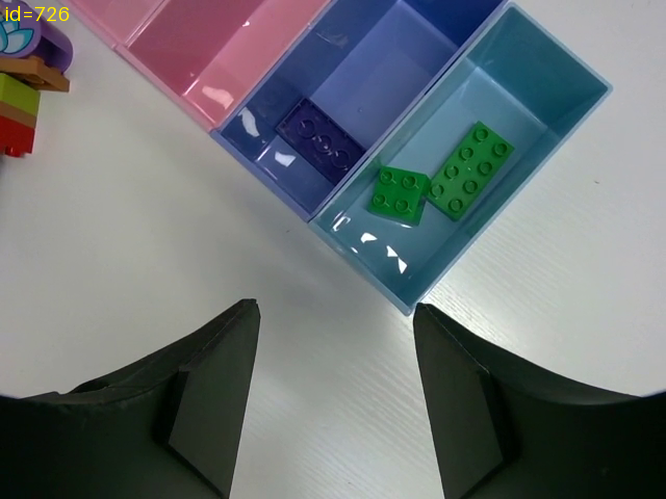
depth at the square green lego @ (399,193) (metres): 0.267
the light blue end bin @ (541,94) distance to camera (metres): 0.260
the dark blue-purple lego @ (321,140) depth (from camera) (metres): 0.285
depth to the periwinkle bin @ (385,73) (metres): 0.291
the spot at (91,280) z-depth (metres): 0.303
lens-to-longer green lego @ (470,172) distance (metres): 0.277
